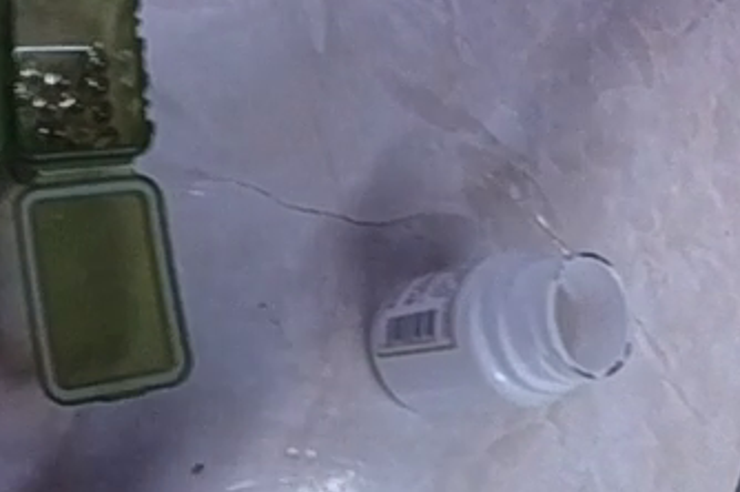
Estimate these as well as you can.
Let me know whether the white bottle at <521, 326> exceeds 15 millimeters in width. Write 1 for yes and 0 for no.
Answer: 1
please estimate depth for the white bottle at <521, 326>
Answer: 14.6 centimeters
